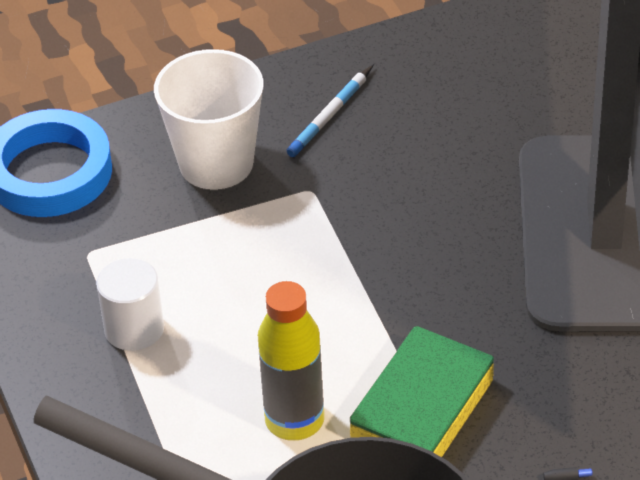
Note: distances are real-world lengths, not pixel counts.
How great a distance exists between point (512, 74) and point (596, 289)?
0.910ft

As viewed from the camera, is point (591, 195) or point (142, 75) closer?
point (591, 195)

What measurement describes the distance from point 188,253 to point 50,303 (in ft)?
0.401

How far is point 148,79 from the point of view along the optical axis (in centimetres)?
315.9

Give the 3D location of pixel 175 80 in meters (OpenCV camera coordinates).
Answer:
(-0.123, -0.135, 1.852)

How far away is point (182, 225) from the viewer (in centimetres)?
183.6

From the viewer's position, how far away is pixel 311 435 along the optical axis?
5.486ft

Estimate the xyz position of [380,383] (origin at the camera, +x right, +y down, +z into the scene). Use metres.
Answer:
(0.046, 0.110, 1.671)

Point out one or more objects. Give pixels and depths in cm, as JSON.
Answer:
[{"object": "plug", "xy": [566, 474], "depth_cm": 162.7}]

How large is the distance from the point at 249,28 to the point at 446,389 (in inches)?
64.34

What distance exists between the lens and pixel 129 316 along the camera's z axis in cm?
170.9

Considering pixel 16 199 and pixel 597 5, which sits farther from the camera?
pixel 597 5

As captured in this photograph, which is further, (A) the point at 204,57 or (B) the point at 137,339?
(A) the point at 204,57

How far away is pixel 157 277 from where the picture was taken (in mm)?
1715

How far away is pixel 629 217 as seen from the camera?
180.9 centimetres

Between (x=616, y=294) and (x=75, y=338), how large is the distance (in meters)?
0.435

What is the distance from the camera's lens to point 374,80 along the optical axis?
1.954m

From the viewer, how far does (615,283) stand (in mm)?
1758
